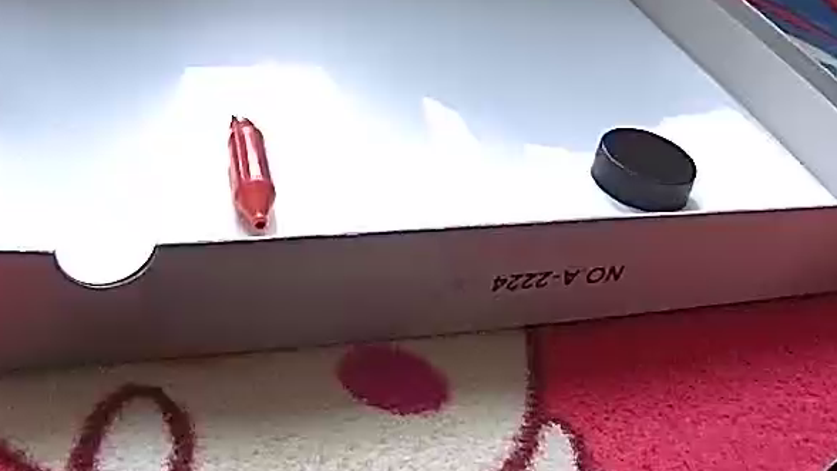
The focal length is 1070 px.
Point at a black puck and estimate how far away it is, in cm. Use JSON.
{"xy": [641, 168], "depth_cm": 32.0}
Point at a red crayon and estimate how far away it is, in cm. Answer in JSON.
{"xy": [245, 150], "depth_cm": 29.1}
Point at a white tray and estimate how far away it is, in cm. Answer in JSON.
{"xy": [427, 60], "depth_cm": 37.5}
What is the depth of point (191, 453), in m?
0.218
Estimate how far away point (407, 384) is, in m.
0.244
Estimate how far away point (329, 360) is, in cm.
24.7
